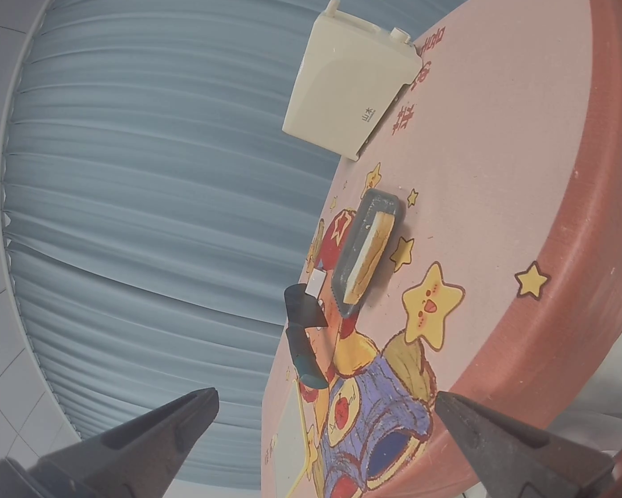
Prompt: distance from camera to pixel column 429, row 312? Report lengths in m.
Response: It's roughly 0.157 meters from the lens.

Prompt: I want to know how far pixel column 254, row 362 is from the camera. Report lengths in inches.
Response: About 54.3 inches.

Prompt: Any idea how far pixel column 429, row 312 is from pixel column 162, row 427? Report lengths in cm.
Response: They're about 17.3 centimeters apart.

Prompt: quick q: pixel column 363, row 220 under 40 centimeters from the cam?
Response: Yes

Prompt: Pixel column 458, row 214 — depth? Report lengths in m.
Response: Approximately 0.157 meters.

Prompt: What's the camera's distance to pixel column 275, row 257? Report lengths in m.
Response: Maybe 1.188 meters.

